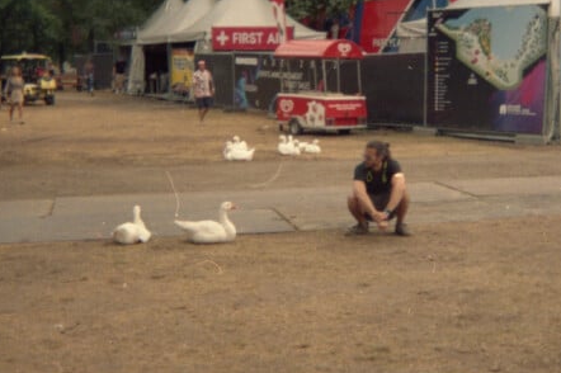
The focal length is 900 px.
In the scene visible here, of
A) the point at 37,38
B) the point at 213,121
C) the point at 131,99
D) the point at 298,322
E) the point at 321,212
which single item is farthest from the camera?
the point at 37,38

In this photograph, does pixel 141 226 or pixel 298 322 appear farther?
pixel 141 226

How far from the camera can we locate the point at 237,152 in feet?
56.7

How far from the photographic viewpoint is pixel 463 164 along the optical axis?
53.4 feet

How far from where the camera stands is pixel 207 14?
37.4m

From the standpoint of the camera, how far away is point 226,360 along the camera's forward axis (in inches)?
227

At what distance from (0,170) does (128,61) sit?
39142 mm

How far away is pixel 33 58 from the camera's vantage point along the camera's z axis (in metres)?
42.3

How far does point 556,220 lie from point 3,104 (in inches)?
1344

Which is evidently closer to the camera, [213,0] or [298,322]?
[298,322]

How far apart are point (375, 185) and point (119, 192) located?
5.12 meters

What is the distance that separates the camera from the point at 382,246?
9.32 m

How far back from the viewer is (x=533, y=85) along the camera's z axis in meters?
19.8

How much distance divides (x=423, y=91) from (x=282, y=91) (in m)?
7.11

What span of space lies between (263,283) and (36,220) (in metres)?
4.33

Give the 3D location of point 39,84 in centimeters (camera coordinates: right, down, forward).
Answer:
(-1067, -456, 4044)

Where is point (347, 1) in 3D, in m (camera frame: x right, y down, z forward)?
(2.78, -7.72, 37.12)

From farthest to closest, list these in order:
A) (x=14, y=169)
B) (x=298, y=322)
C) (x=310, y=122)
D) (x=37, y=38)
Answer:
(x=37, y=38)
(x=310, y=122)
(x=14, y=169)
(x=298, y=322)

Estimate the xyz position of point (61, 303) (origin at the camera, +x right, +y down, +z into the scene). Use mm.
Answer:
(-1721, 922, 7256)

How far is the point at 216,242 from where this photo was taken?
377 inches

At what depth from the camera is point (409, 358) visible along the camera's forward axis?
573cm

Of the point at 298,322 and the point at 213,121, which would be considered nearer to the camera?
the point at 298,322

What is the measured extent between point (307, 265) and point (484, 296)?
6.14 feet
